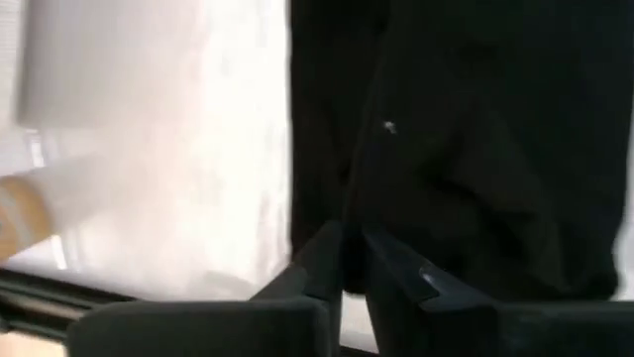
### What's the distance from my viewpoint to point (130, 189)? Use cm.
approximately 28 cm

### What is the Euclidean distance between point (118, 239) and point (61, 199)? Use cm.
approximately 6 cm

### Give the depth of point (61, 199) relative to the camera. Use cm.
approximately 29 cm

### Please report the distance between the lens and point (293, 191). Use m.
approximately 0.26 m

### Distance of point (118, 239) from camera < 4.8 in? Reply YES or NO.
NO

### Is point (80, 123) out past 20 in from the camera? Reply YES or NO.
NO

